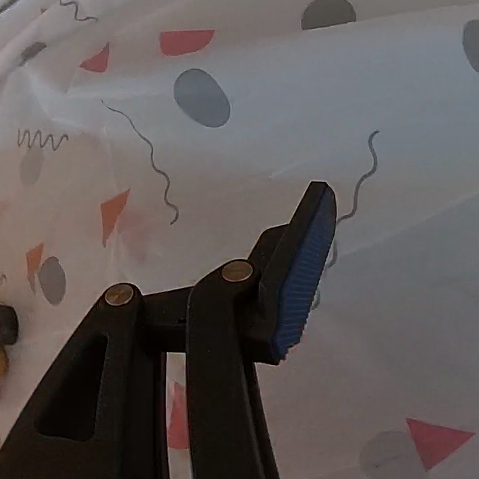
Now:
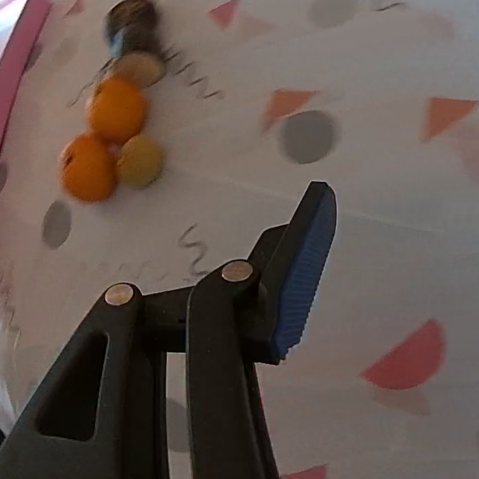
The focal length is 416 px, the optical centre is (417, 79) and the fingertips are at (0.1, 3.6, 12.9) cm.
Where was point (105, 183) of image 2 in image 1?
out of view
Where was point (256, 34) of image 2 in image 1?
[2, 214]
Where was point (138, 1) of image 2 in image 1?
out of view
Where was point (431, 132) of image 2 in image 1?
[106, 235]
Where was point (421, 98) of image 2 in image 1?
[96, 209]
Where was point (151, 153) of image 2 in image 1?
out of view
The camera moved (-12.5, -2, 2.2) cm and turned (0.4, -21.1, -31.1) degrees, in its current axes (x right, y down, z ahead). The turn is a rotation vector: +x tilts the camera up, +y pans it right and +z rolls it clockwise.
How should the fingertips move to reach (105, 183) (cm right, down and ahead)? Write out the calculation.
Same point in image 1: out of view, so can't triangulate
Depth ~ 18.1 cm
Right of the camera ~ -17.6 cm
Down from the camera ~ 5.9 cm
From the fingertips = (right, down, depth) - fingertips = (-17.6, 5.9, 18.1) - (0.1, 3.6, 12.9) = (-17.7, 2.3, 5.2) cm
If I closed now, would that point be between the fingertips? no
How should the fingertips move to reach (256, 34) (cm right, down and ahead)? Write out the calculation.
Same point in image 1: (2, 214)
Lens distortion: too large to triangulate
Depth ~ 24.6 cm
Right of the camera ~ -10.1 cm
Down from the camera ~ -2.9 cm
From the fingertips = (right, down, depth) - fingertips = (-10.1, -2.9, 24.6) - (0.1, 3.6, 12.9) = (-10.2, -6.5, 11.7) cm
If I closed now, would that point be between the fingertips? no
